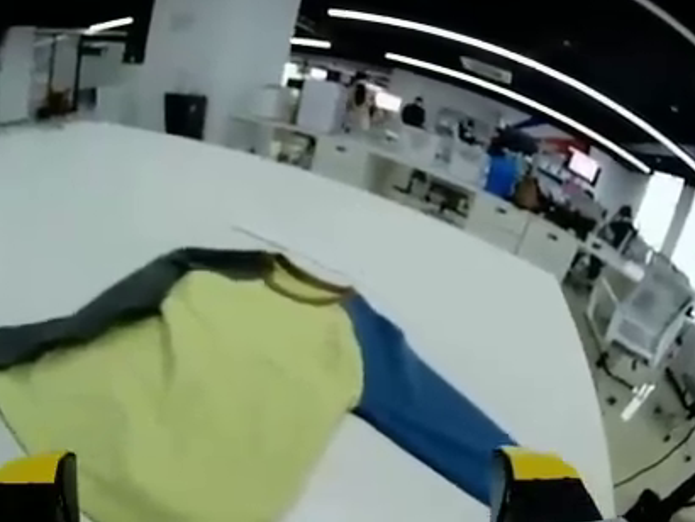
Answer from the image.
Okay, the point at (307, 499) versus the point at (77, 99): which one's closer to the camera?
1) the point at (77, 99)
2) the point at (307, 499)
2) the point at (307, 499)
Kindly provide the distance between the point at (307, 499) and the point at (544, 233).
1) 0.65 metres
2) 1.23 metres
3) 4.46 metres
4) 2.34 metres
4) 2.34 metres
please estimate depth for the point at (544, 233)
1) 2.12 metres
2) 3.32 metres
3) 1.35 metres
1) 2.12 metres
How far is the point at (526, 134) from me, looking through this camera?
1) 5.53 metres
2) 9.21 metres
1) 5.53 metres
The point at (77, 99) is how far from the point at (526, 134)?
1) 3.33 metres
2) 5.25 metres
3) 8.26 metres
3) 8.26 metres
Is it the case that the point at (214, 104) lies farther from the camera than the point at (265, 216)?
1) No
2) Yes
2) Yes
